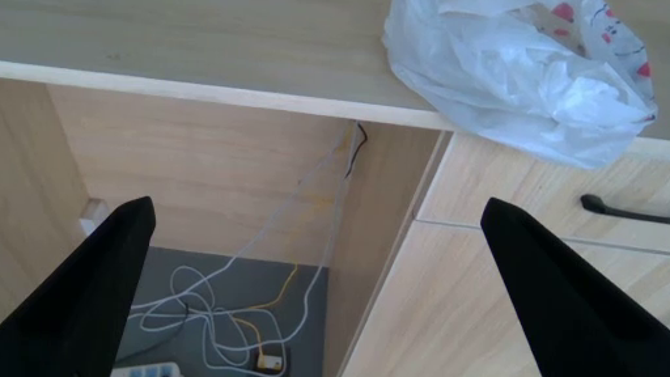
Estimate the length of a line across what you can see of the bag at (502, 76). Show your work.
Actual size ~ 25.3 cm
Edges: (397, 76), (651, 76)
Size in pixels = 651 - 397 = 254 px
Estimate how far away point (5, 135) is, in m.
0.861
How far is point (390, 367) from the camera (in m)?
0.816
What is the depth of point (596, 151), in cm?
36.1
